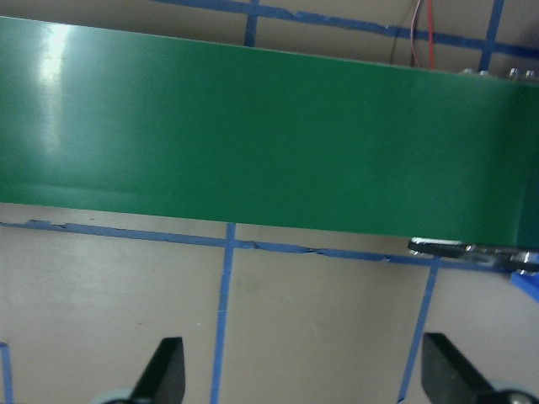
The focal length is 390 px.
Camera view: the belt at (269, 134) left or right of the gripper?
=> Left.
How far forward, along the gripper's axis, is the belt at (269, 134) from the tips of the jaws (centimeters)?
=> Roughly 18.2 cm.
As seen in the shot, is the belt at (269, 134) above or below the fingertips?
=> Above.
